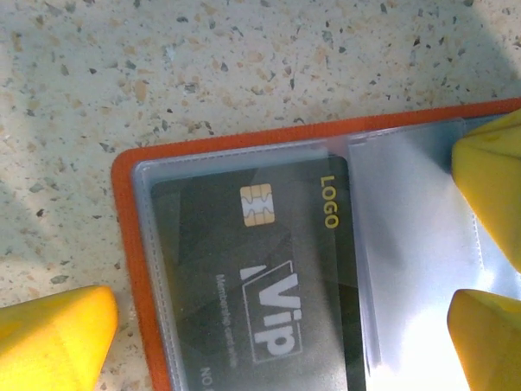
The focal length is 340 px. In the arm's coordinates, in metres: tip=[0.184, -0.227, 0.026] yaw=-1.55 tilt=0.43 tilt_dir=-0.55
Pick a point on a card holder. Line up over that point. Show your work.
Card holder: pixel (130, 235)
Going straight down, the gripper lands at: (272, 290)
Error right in the picture: about -0.042 m
Error up in the picture: about 0.018 m
Picture right, in the arm's axes = (cos(yaw), sin(yaw)) = (cos(-1.55), sin(-1.55)) = (0.021, -1.000)
Picture up, in the arm's axes = (-sin(yaw), cos(yaw)) = (1.000, 0.021)
Move = error right * picture right + error up * picture up = -0.042 * (0.021, -1.000) + 0.018 * (1.000, 0.021) = (0.017, 0.042) m
Goal = tip + move = (0.184, -0.227) + (0.017, 0.042) = (0.201, -0.185) m
Distance to move = sqrt(0.017^2 + 0.042^2) = 0.045 m
Already lined up (within 0.02 m)? 0.045 >= 0.02, so no
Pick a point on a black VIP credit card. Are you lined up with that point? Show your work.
Black VIP credit card: pixel (259, 270)
Going straight down, the gripper lands at: (272, 290)
Error right in the picture: about -0.004 m
Error up in the picture: about 0.007 m
Picture right, in the arm's axes = (cos(yaw), sin(yaw)) = (cos(-1.55), sin(-1.55)) = (0.021, -1.000)
Picture up, in the arm's axes = (-sin(yaw), cos(yaw)) = (1.000, 0.021)
Move = error right * picture right + error up * picture up = -0.004 * (0.021, -1.000) + 0.007 * (1.000, 0.021) = (0.007, 0.004) m
Goal = tip + move = (0.184, -0.227) + (0.007, 0.004) = (0.191, -0.223) m
Distance to move = sqrt(0.007^2 + 0.004^2) = 0.008 m
Lined up (within 0.02 m)? 0.008 < 0.02, so yes
